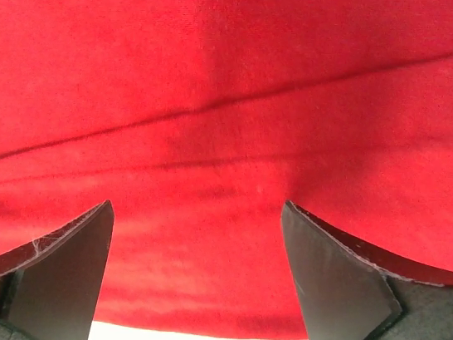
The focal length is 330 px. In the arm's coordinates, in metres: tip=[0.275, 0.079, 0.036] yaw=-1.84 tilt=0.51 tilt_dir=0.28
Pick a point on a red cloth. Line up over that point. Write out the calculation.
Red cloth: at (198, 96)
Going straight down, the gripper lands at: (210, 185)
Error right in the image ≈ -0.006 m
Error up in the image ≈ 0.046 m
Image right, in the arm's axes = (cos(yaw), sin(yaw)) = (cos(-1.84), sin(-1.84)) = (-0.266, -0.964)
Image up, in the arm's axes = (-sin(yaw), cos(yaw)) = (0.964, -0.266)
Move = error right × image right + error up × image up = -0.006 × (-0.266, -0.964) + 0.046 × (0.964, -0.266) = (0.046, -0.006) m
Goal = tip + move = (0.275, 0.079) + (0.046, -0.006) = (0.321, 0.073) m
Distance to move = √(0.046² + (-0.006)²) = 0.046 m
Lined up to begin with (within 0.02 m)? 0.046 ≥ 0.02, so no
